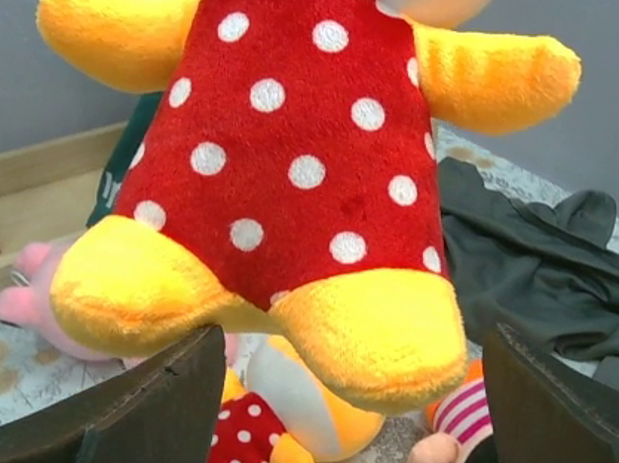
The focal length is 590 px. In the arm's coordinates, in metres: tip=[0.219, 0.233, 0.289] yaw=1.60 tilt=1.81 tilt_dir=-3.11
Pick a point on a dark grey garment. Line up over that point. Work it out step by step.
Dark grey garment: at (533, 267)
Where the gripper would land: (352, 338)
Offset right in the picture ≈ 0.170 m
Offset up in the picture ≈ 0.345 m
Picture right, in the arm's axes = (cos(yaw), sin(yaw)) = (cos(1.60), sin(1.60)) = (-0.029, 1.000)
Picture up, in the arm's axes = (-sin(yaw), cos(yaw)) = (-1.000, -0.029)
Move = offset right × picture right + offset up × picture up = 0.170 × (-0.029, 1.000) + 0.345 × (-1.000, -0.029) = (-0.350, 0.160) m
New position = tip + move = (0.219, 0.233) + (-0.350, 0.160) = (-0.131, 0.393) m
Length of the move = √((-0.350)² + 0.160²) = 0.385 m
Lined up already (within 0.02 m)? 0.385 ≥ 0.02, so no
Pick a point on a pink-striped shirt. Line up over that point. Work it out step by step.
Pink-striped shirt: at (462, 416)
Where the gripper would land: (352, 338)
Offset right in the picture ≈ 0.070 m
Offset up in the picture ≈ 0.142 m (measured parallel to the ground, though from here the point appears below the landing spot)
Picture right, in the arm's axes = (cos(yaw), sin(yaw)) = (cos(1.60), sin(1.60)) = (-0.029, 1.000)
Picture up, in the arm's axes = (-sin(yaw), cos(yaw)) = (-1.000, -0.029)
Move = offset right × picture right + offset up × picture up = 0.070 × (-0.029, 1.000) + 0.142 × (-1.000, -0.029) = (-0.144, 0.066) m
New position = tip + move = (0.219, 0.233) + (-0.144, 0.066) = (0.075, 0.299) m
Length of the move = √((-0.144)² + 0.066²) = 0.158 m
Lined up already (within 0.02 m)? 0.158 ≥ 0.02, so no
